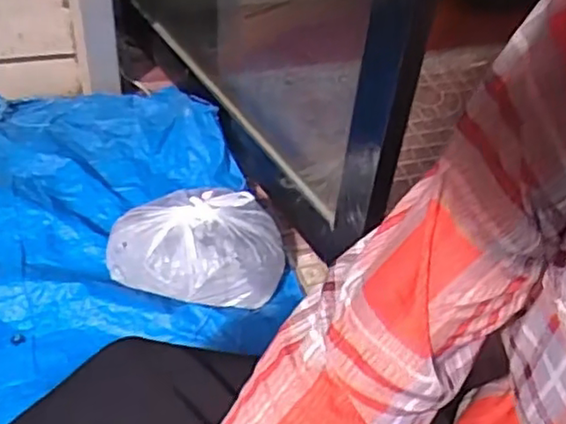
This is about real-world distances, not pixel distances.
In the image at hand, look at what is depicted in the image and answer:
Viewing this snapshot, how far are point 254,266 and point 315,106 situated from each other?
2.141 feet

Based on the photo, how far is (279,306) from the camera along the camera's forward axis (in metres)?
1.065

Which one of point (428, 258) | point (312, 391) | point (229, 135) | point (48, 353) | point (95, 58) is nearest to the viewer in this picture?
point (428, 258)

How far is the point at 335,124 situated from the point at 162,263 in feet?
2.071

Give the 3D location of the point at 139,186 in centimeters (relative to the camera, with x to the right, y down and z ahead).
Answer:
(-27.4, -4.8, 125.7)

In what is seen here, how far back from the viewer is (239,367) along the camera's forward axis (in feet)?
1.897

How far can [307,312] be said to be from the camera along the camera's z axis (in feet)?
1.236

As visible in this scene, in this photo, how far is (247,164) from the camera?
124.3 cm

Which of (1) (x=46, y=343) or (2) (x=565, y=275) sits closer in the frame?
(2) (x=565, y=275)

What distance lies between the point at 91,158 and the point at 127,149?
0.073 metres

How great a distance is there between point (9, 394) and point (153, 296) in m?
0.241

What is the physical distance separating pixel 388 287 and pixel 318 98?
4.258 ft

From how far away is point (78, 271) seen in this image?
106.4 centimetres

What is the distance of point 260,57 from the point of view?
169.5cm

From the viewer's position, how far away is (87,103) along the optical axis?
1.336 m

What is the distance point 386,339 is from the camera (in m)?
0.329

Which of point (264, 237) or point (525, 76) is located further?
point (264, 237)

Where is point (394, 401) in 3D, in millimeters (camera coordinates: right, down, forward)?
(59, 100, 349)

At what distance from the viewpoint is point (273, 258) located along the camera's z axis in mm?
1058

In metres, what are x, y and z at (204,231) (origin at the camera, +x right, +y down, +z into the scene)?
(-0.122, 0.031, 1.023)

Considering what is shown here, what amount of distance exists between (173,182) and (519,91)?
3.511 feet

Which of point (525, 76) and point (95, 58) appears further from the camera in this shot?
point (95, 58)

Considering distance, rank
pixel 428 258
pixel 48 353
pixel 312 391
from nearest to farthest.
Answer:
pixel 428 258
pixel 312 391
pixel 48 353
